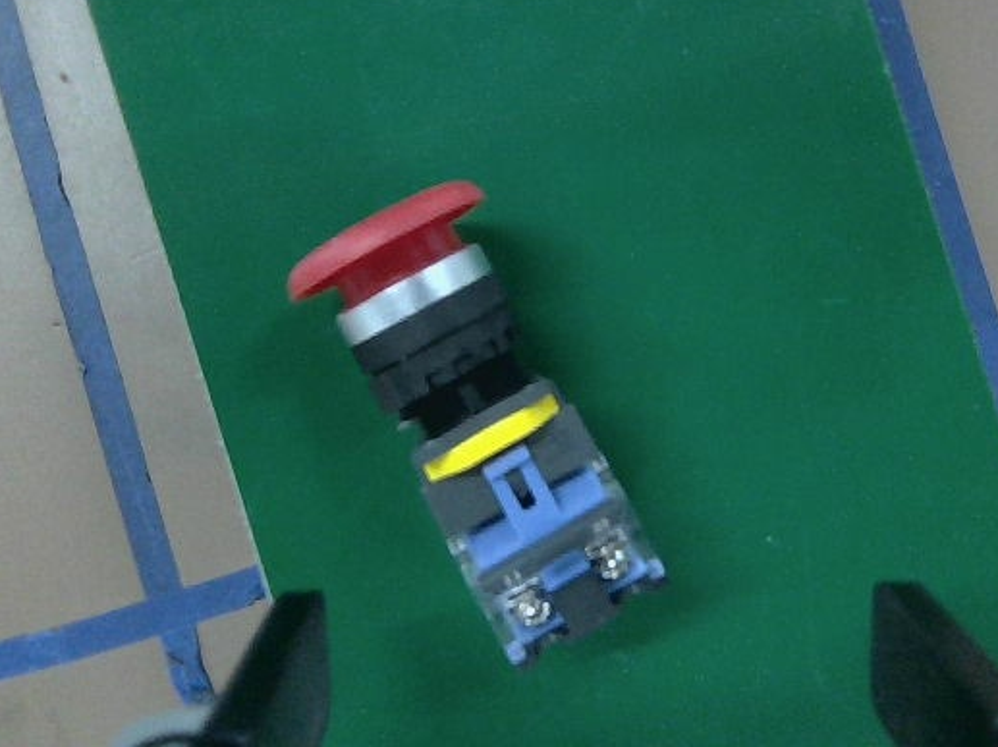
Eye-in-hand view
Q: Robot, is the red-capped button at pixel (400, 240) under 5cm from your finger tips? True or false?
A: False
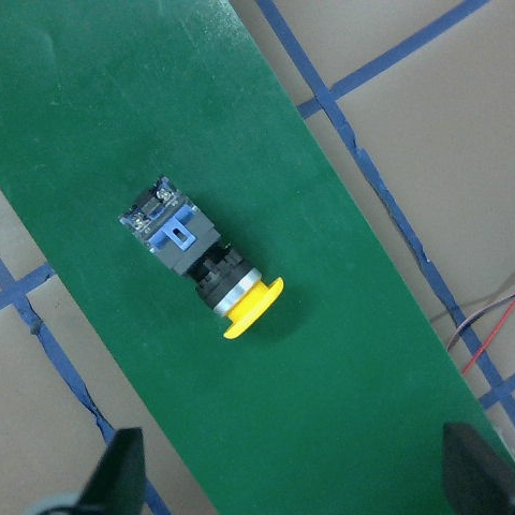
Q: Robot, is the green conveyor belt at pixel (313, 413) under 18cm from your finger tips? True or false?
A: True
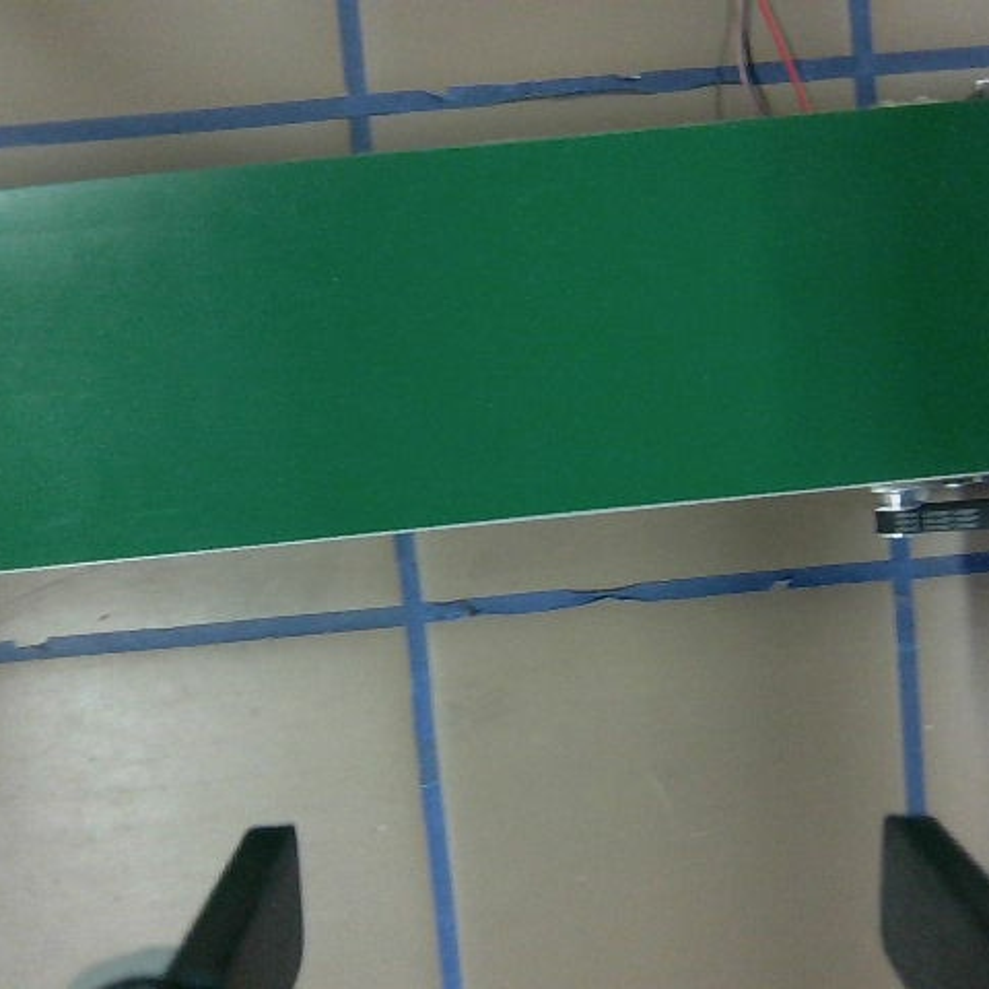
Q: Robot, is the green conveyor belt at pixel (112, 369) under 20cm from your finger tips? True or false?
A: False
